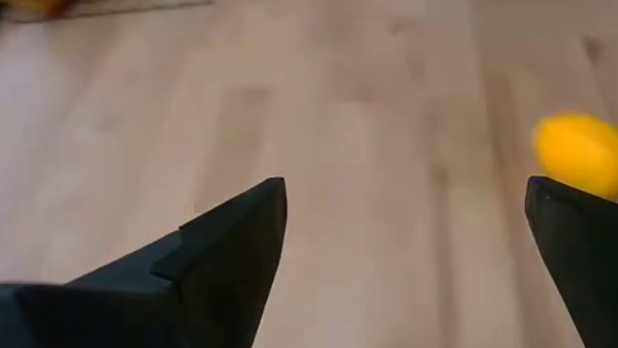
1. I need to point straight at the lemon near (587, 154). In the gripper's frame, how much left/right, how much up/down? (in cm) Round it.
13 to the right and 5 down
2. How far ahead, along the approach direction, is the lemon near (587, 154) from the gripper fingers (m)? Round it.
0.14
